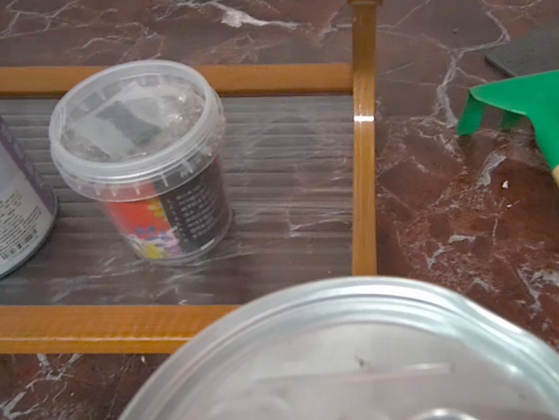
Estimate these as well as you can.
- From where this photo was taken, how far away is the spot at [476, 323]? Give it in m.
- ~0.078 m
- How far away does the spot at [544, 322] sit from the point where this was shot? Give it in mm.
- ~219 mm
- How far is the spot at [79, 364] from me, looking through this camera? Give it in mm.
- ~246 mm
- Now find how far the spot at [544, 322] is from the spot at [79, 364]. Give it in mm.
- ~222 mm
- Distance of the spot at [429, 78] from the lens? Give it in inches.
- ~13.6 in
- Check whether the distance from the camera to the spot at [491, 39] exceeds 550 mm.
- no
